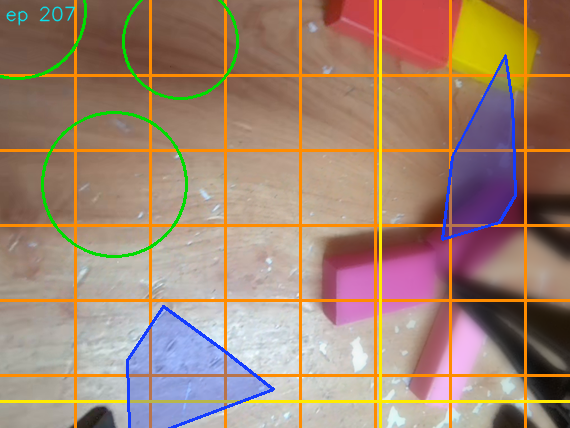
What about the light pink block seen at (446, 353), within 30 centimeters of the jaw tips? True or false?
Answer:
True.
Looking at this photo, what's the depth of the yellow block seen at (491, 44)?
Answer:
19 centimeters.
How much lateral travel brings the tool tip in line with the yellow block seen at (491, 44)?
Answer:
Right by 9 centimeters.
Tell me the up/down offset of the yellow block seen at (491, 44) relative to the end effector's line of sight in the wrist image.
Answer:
Up by 7 centimeters.
